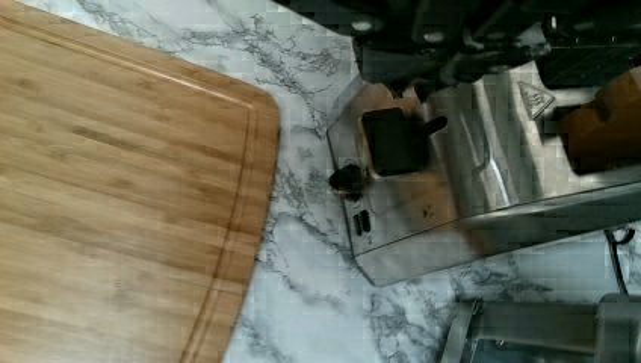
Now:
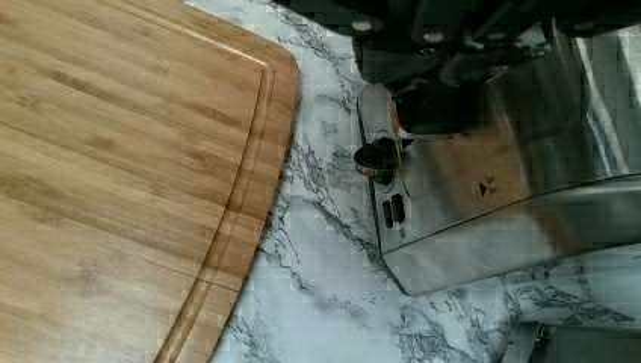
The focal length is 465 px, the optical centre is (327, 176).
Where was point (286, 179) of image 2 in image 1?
[273, 199]
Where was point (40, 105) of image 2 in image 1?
[67, 156]
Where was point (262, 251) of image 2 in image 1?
[258, 261]
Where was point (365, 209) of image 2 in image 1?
[338, 219]
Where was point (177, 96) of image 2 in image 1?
[179, 138]
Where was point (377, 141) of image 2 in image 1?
[345, 167]
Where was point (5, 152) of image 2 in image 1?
[42, 197]
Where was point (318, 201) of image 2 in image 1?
[300, 216]
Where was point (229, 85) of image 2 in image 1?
[221, 126]
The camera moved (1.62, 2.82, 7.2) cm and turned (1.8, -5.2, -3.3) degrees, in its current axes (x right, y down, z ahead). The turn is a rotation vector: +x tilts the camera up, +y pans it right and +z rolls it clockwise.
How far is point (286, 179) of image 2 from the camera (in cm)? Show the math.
In image 1: (273, 199)
Lens distortion: small
Corrected for the turn = (273, 199) rotated by (-1.8, 5.2, 3.3) degrees = (314, 212)
Disparity in y = 212 - 179 = 33 px
Pixels from centre = 212 - 176 = 36 px
Depth = (focal length * move down - pixels from centre * move ahead) / disparity = (465 * 2.82 - 36 * 7.2) / 33 = (1311.3 - 259.2) / 33 = 1052.1 / 33 = 31.9 cm
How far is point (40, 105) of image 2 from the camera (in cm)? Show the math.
In image 1: (67, 156)
Lens distortion: small
Corrected for the turn = (67, 156) rotated by (-1.8, 5.2, 3.3) degrees = (121, 158)
Disparity in x = 121 - 40 = 81 px
Pixels from centre = 121 - 327 = -206 px
Depth = (focal length * move right - pixels from centre * move ahead) / disparity = (465 * 1.62 - (-206) * 7.2) / 81 = (753.3 - (-1483.2)) / 81 = 2236.5 / 81 = 27.6 cm
